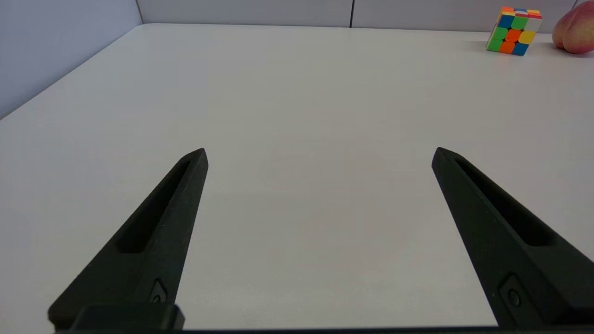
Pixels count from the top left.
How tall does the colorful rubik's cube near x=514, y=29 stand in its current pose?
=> 2.3 in
